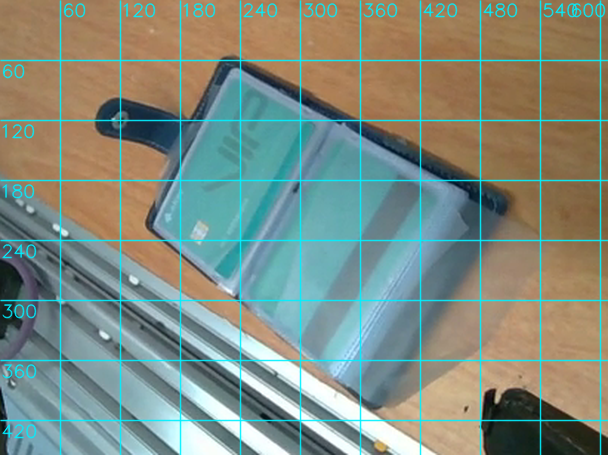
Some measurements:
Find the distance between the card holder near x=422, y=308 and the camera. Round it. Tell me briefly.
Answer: Around 9 inches.
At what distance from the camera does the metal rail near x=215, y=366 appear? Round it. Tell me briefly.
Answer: About 12 inches.
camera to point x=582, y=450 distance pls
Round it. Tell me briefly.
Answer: It's 3 inches away.
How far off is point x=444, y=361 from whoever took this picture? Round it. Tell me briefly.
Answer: Looks like 10 inches.
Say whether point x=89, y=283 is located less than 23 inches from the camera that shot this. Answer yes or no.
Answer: Yes.
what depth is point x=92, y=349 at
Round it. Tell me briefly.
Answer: The depth is 13 inches.
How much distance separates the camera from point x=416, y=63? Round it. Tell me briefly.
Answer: Somewhere near 10 inches.
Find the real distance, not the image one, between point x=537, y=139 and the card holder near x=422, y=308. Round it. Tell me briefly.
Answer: Around 3 inches.
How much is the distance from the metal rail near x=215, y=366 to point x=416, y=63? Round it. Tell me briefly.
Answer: That's roughly 7 inches.
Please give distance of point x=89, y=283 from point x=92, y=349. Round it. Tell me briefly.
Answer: That's roughly 2 inches.
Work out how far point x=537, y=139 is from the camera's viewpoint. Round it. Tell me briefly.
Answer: Maybe 9 inches.
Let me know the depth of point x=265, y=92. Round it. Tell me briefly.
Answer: I'd estimate 11 inches.
